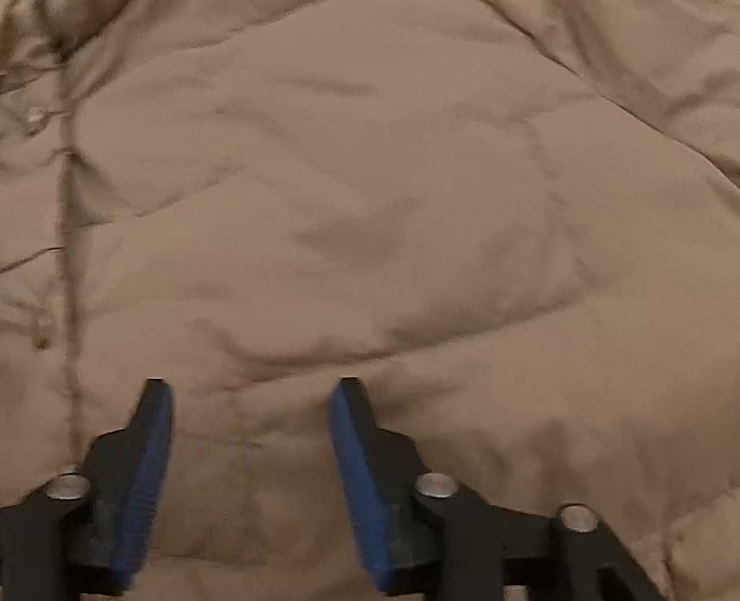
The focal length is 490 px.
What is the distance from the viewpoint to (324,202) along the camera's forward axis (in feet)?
0.484

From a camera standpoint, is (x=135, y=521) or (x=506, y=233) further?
(x=506, y=233)

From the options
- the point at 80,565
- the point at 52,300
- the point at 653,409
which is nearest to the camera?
the point at 80,565

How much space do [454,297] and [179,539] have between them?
11.0 cm

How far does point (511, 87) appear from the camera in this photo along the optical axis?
14.5cm

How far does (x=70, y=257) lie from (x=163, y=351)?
5.2cm

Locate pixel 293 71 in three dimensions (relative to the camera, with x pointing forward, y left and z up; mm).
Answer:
(160, 24, 81)

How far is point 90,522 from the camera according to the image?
0.214 feet

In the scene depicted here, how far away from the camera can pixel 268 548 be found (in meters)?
0.129

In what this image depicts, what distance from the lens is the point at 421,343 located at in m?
0.134

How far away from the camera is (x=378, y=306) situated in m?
0.138

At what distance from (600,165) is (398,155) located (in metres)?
0.064

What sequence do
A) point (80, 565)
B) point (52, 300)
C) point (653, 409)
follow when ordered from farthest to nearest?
point (52, 300) → point (653, 409) → point (80, 565)

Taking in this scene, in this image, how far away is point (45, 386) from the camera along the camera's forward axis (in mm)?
140

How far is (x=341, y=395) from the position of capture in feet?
0.373

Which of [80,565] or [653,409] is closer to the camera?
[80,565]

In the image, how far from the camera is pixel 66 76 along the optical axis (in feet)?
0.559

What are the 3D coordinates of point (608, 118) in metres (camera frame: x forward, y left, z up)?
(0.137, -0.080, 0.055)

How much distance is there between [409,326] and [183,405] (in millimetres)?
70

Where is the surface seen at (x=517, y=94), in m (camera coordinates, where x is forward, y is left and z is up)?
(0.144, -0.050, 0.064)

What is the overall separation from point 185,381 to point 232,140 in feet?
0.271

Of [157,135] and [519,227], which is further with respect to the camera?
[157,135]

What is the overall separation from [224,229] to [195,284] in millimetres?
20
